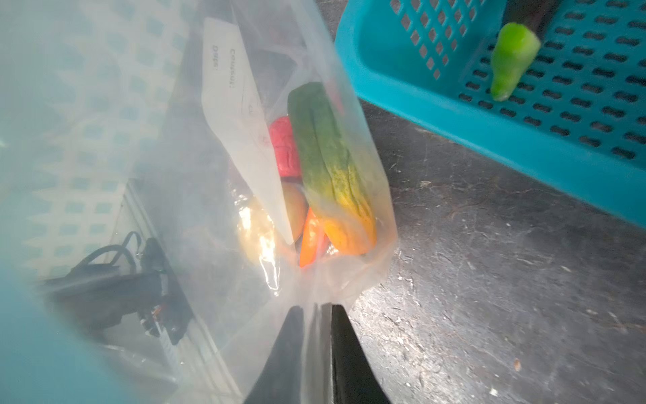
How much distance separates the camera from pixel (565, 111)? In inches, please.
5.8 inches
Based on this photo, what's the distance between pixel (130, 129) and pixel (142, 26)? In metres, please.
0.218 metres
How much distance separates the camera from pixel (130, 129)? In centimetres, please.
55.7 centimetres
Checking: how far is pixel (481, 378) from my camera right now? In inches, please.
6.4 inches
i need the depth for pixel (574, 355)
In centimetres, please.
13.8 centimetres
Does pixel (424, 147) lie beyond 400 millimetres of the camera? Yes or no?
no
